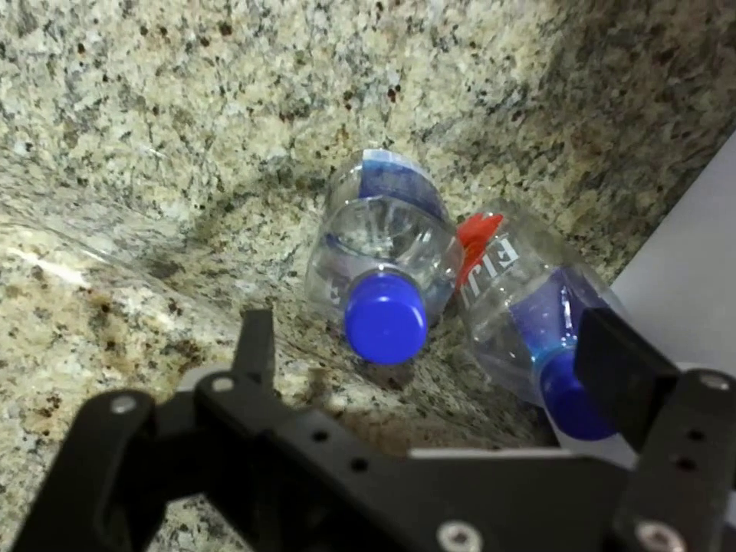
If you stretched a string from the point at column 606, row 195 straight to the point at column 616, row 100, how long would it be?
5.7 cm.

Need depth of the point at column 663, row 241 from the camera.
36.1 cm.

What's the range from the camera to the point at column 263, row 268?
38.3 cm.

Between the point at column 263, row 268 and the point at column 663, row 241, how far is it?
25.4 cm.

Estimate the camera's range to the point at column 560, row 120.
34.8 cm.

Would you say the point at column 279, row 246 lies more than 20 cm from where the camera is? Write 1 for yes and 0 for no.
1

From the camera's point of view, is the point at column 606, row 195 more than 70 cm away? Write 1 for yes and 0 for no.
0

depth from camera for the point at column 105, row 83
33.5 cm.

